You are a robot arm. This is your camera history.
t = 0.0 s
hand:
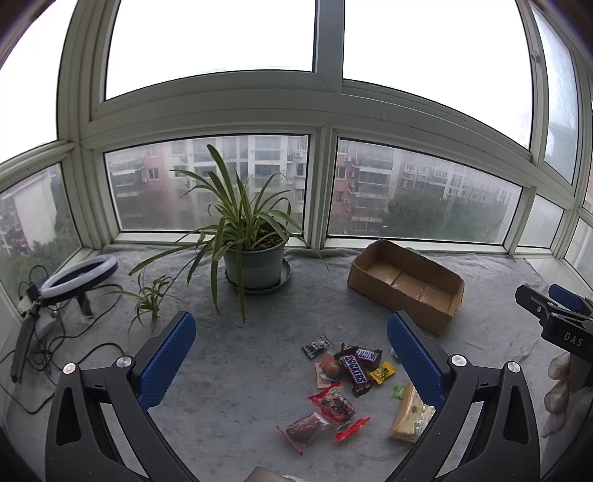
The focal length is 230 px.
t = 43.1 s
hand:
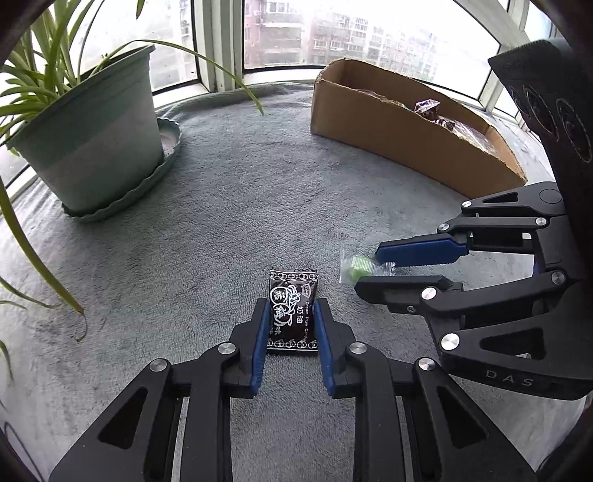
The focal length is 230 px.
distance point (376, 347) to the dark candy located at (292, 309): 5 cm
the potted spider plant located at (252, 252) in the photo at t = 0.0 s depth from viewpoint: 40 cm
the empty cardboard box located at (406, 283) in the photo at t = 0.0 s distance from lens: 52 cm
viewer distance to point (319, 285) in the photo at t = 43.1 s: 13 cm
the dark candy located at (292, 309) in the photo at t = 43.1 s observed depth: 12 cm
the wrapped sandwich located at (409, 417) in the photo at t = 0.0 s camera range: 21 cm
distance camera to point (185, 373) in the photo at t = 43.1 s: 6 cm
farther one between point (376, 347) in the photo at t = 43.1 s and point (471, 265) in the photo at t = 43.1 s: point (471, 265) in the photo at t = 43.1 s
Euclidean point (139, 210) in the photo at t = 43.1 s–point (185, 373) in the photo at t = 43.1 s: 15 cm
